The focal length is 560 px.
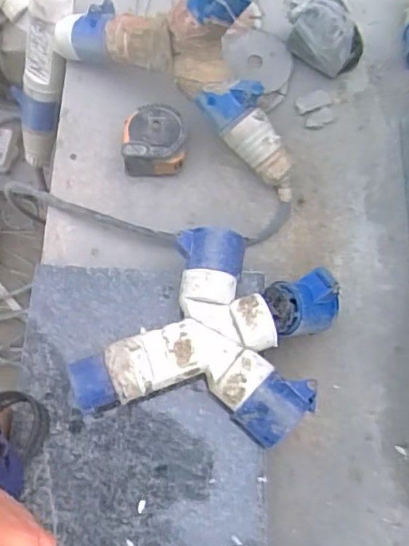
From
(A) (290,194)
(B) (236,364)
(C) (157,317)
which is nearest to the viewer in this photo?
(B) (236,364)

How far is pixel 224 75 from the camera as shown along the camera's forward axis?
0.54 m

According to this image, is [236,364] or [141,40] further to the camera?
[141,40]

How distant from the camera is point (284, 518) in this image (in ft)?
1.64

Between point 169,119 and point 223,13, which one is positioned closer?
point 223,13

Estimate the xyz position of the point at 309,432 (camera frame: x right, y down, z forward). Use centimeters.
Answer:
(9.6, 14.7, 52.5)

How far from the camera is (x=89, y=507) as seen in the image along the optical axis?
1.531ft

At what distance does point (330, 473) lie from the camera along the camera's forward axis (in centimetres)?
51.5

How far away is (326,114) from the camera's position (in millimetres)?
609

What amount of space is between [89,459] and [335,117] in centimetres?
43.0

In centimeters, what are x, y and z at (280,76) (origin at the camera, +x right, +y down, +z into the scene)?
(8.6, -22.1, 62.1)

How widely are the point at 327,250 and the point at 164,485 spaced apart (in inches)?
10.78

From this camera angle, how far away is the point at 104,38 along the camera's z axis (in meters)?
0.56

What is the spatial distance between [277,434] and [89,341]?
7.25 inches

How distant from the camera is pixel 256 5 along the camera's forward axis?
62.9 centimetres

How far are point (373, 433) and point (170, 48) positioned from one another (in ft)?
1.35

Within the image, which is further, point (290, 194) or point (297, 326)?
point (290, 194)

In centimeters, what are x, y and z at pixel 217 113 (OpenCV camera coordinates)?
(1.3, -15.7, 54.5)

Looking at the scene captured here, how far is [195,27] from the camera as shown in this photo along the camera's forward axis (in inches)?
19.66

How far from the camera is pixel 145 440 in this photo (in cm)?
48.3

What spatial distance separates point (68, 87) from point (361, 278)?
386 mm

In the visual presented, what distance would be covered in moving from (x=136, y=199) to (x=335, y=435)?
0.30 m

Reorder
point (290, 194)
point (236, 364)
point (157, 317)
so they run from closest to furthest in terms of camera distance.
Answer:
point (236, 364), point (157, 317), point (290, 194)
